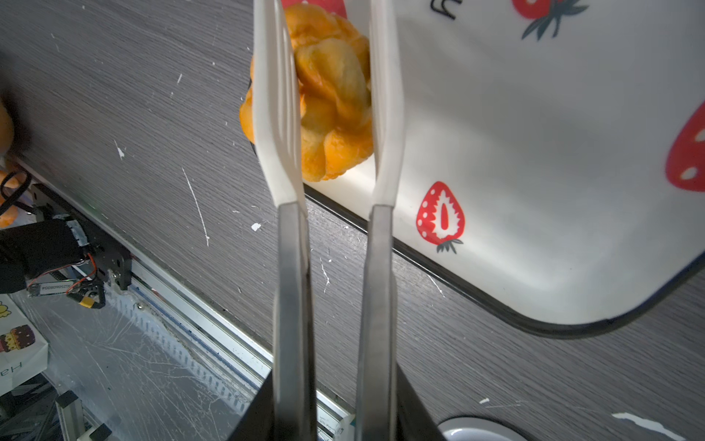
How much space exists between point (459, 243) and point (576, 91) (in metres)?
0.094

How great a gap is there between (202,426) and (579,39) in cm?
55.1

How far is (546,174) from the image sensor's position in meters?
0.138

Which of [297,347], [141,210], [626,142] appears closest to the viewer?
[297,347]

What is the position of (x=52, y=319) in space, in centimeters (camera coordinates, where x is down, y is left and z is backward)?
(18.0, 56.8, -49.3)

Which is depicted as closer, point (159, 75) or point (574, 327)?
point (574, 327)

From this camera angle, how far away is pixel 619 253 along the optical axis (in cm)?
13.4

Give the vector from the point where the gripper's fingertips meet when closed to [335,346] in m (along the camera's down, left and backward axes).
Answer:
(0.060, 0.000, -0.142)

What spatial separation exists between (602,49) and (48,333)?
89.1 cm

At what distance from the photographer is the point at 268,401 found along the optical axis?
0.066m

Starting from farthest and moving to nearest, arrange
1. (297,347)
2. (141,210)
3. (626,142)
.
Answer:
1. (141,210)
2. (626,142)
3. (297,347)

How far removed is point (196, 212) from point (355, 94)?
0.704 feet

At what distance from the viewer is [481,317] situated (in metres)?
0.176

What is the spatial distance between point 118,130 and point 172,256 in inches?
5.57

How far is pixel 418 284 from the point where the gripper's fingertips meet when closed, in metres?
0.113

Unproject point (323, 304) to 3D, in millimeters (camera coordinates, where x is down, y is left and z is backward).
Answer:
(70, 12, -228)

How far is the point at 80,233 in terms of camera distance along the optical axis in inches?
13.03

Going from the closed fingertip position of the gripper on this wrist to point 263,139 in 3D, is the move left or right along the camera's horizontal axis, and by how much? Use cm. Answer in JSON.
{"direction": "left", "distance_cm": 2.1}

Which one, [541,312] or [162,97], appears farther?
[162,97]

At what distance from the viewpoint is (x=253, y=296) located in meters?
0.261

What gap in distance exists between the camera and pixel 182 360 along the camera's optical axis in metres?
0.343

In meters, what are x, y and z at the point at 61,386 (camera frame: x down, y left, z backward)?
(0.365, 0.659, -0.590)

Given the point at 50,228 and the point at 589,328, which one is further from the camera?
the point at 50,228

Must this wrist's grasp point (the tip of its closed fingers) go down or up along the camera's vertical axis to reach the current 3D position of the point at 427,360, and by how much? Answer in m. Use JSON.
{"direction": "down", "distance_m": 0.055}

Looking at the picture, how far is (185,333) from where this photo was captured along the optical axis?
0.321 metres

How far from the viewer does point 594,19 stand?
11.6 centimetres

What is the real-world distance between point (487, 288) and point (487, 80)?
11.6cm
